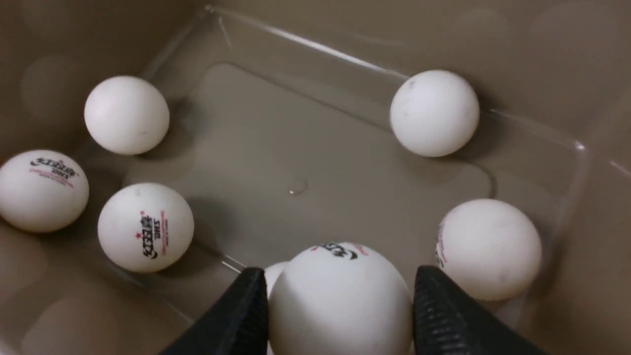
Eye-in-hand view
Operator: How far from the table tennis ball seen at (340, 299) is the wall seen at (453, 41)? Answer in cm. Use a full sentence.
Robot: The distance separating the wall seen at (453, 41) and the table tennis ball seen at (340, 299) is roughly 16.5 centimeters.
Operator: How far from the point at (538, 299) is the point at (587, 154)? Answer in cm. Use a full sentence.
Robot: The distance separating the point at (587, 154) and the point at (538, 299) is roughly 7.6 centimeters.
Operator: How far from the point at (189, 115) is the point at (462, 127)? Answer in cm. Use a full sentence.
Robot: The distance separating the point at (462, 127) and the point at (189, 115) is roughly 14.6 centimeters.
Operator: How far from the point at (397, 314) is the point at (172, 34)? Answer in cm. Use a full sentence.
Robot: The distance separating the point at (172, 34) and the point at (397, 314) is roughly 23.7 centimeters.
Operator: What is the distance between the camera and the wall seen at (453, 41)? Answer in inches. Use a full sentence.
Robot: Looking through the camera, the wall seen at (453, 41) is about 8.7 inches away.
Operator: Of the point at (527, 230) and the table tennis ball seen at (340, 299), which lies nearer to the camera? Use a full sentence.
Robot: Between the point at (527, 230) and the table tennis ball seen at (340, 299), the lens is nearest to the table tennis ball seen at (340, 299).
